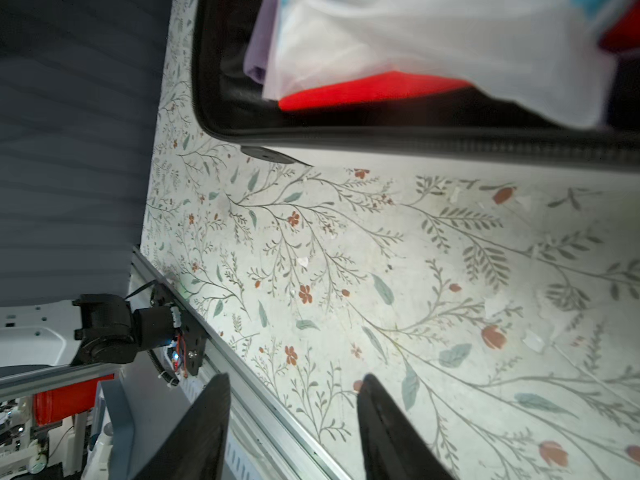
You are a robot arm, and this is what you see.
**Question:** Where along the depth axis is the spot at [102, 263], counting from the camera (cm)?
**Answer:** 61.5 cm

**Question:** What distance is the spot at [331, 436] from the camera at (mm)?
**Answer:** 250 mm

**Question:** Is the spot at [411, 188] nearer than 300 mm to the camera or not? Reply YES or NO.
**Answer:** YES

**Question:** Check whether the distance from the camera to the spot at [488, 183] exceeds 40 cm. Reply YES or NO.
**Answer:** NO

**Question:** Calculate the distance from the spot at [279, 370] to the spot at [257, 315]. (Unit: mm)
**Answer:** 63 mm

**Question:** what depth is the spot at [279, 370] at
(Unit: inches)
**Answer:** 11.6 in

